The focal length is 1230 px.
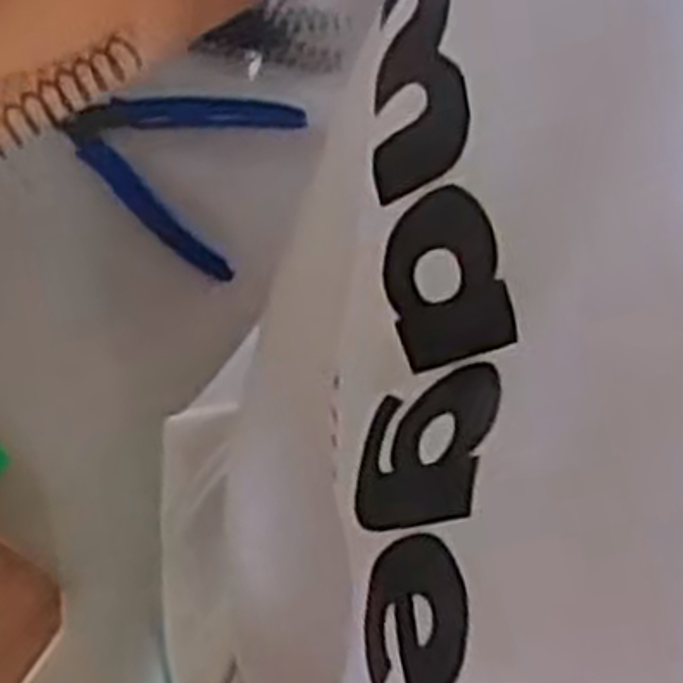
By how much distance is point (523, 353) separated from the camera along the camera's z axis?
26.2 centimetres

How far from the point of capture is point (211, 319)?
550 millimetres

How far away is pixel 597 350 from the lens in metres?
0.239

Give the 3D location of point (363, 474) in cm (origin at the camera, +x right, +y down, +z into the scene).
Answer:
(0.5, 3.2, 29.2)

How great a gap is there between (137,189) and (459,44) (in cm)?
31.2

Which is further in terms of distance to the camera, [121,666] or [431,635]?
[121,666]

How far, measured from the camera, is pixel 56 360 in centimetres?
52.8

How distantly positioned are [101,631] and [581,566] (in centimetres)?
31.5

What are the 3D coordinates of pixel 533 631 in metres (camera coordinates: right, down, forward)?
(0.036, 0.055, 0.233)

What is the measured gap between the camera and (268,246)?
0.566m

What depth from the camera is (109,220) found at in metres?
0.557

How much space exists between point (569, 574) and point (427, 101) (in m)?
0.113

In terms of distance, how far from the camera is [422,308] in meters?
0.288

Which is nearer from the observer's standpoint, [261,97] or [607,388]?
[607,388]

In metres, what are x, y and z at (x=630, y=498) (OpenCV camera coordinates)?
(0.050, 0.028, 0.222)

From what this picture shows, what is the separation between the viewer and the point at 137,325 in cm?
54.2

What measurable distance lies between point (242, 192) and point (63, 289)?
9.5 cm

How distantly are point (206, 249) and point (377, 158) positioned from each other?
0.272 meters

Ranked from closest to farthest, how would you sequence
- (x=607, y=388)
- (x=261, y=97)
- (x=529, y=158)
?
(x=607, y=388)
(x=529, y=158)
(x=261, y=97)

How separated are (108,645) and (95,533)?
48 mm

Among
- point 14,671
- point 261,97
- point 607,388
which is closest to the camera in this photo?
point 607,388

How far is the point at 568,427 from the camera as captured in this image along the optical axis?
239 millimetres

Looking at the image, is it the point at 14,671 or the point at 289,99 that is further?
the point at 289,99
